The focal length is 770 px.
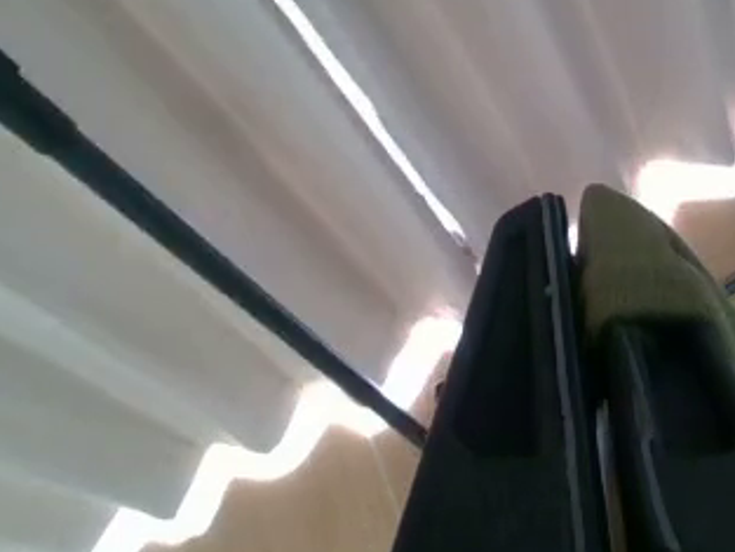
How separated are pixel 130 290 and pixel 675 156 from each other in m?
0.72

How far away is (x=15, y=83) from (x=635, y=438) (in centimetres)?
43.6

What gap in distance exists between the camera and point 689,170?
1.05 metres

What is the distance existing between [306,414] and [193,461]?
0.617 ft

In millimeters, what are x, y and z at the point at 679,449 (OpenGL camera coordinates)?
(35, -20, -82)

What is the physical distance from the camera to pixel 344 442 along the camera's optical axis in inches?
48.31

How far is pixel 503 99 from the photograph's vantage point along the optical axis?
2.851 feet

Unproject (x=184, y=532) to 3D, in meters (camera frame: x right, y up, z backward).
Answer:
(-0.280, -0.400, -1.287)

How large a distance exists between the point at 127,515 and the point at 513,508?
4.308ft

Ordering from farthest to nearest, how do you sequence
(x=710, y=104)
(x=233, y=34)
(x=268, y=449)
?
1. (x=268, y=449)
2. (x=710, y=104)
3. (x=233, y=34)

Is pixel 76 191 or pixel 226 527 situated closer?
pixel 76 191

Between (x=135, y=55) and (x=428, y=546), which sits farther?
(x=135, y=55)

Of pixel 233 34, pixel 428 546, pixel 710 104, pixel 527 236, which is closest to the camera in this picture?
pixel 428 546

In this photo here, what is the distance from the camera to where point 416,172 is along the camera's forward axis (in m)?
0.89

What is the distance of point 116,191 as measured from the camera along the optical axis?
19.98 inches

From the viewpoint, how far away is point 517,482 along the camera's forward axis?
8.1 cm

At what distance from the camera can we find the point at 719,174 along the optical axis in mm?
1048

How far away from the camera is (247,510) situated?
1253mm

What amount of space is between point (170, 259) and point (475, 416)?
2.954 ft

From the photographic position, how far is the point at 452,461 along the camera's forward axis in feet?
0.28

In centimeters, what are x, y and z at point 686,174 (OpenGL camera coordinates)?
(45.9, 14.7, -105.8)

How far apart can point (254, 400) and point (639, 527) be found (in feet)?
3.66

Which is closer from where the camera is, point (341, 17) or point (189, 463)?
point (341, 17)
